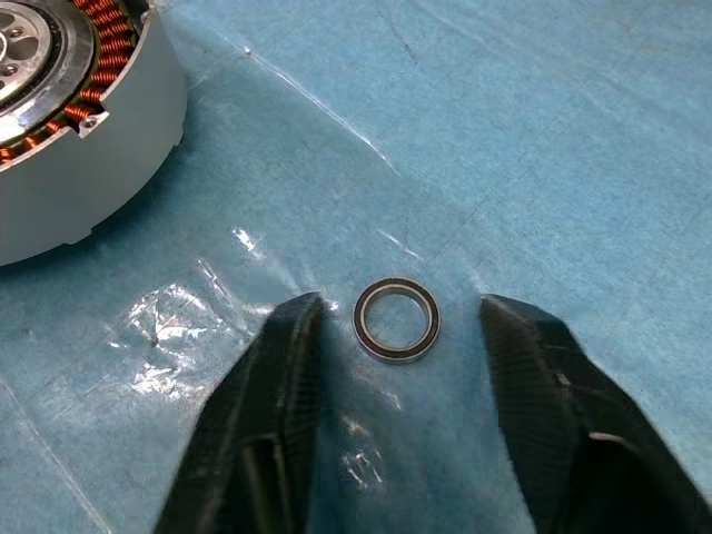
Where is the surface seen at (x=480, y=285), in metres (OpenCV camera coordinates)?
(0.032, 0.004, 0.109)

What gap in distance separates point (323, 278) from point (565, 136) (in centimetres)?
8.4

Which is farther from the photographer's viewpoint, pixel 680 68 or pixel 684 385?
pixel 680 68

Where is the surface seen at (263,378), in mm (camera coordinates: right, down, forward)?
(-16, 20, 80)

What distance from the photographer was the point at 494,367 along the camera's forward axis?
0.097 m

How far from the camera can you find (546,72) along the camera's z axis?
0.138 m

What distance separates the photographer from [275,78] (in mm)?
137

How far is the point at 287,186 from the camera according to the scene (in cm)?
12.0

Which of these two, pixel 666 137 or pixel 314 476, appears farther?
pixel 666 137

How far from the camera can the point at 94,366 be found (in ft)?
0.330

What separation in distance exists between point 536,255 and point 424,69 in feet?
0.229

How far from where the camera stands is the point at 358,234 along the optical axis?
114mm

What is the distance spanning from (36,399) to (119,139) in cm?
6.2

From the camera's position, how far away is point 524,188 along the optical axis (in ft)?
0.395

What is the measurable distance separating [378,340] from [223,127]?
78 millimetres

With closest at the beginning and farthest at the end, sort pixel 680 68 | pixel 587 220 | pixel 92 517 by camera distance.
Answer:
pixel 92 517
pixel 587 220
pixel 680 68

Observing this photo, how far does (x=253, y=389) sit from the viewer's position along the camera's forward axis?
76 mm
